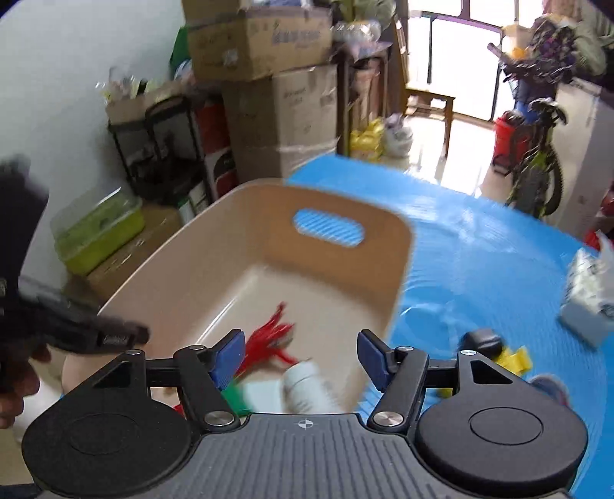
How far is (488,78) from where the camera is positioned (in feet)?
6.139

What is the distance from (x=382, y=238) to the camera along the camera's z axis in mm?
272

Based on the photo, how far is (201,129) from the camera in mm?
885

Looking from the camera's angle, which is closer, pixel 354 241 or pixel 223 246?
pixel 223 246

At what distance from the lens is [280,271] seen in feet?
1.172

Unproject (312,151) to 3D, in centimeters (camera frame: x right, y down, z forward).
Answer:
(3.0, -44.5, 100.9)

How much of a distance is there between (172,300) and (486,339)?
31.3 centimetres

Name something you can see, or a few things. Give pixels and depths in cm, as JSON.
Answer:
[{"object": "beige bin", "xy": [215, 246], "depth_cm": 29.2}, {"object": "white bottle", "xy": [307, 388], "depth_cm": 21.7}]

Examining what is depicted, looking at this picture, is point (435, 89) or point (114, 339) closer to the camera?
point (114, 339)

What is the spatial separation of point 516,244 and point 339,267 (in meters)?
0.315

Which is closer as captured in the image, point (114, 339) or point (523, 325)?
point (114, 339)

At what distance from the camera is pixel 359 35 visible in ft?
2.975

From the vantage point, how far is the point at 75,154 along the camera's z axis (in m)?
0.759

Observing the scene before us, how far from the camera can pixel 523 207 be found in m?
0.462

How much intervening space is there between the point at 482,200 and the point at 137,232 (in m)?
0.943

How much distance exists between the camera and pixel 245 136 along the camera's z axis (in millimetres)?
907

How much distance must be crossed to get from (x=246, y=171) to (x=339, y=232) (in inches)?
29.11

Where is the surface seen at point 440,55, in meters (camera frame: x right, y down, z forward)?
(1.313, -2.077, 1.953)
